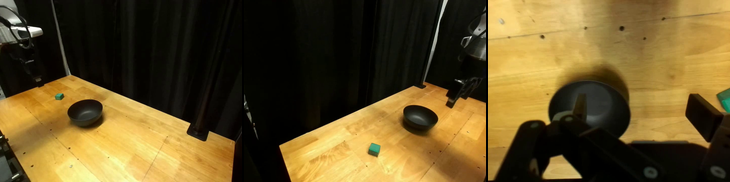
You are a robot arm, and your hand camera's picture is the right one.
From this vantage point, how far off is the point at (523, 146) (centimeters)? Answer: Approximately 8.8 cm.
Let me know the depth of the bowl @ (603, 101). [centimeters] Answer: Approximately 43.7 cm.
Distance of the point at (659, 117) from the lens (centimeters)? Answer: Approximately 44.6 cm.
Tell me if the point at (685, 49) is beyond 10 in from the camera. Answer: Yes.
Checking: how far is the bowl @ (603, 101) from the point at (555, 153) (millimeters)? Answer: Approximately 324 mm.
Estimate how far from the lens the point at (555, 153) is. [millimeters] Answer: Approximately 114 mm.
